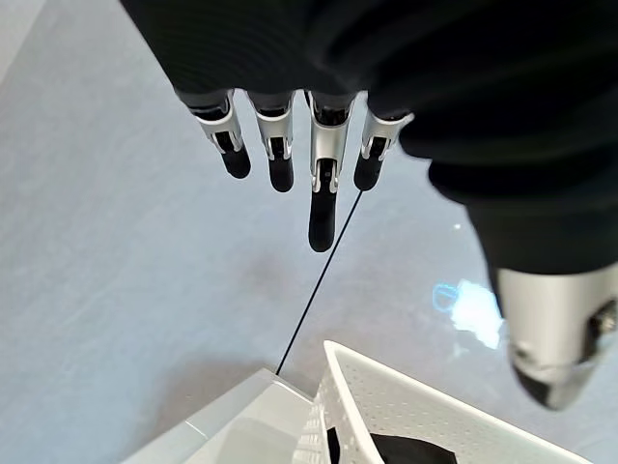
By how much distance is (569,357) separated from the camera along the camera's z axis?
100 millimetres

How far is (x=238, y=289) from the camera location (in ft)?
1.94

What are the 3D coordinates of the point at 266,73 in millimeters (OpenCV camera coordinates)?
(-12, -45, 77)

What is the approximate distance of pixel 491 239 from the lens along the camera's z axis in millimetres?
95

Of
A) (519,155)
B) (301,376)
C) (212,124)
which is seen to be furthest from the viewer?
(301,376)

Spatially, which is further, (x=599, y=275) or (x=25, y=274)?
(x=25, y=274)

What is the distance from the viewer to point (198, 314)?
594 millimetres

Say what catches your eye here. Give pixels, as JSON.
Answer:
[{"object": "grey wall", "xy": [116, 251]}]

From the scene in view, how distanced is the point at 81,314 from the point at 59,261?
5.14 inches

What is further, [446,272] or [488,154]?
[446,272]

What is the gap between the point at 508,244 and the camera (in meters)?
0.09

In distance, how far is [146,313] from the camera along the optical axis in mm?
607

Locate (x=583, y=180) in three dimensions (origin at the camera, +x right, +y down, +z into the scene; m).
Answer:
(0.061, -0.016, 0.069)

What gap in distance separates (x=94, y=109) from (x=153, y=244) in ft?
1.16

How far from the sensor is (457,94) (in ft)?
0.23

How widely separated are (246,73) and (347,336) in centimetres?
54.0

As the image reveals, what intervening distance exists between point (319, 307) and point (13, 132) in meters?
0.85

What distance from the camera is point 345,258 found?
1.905ft
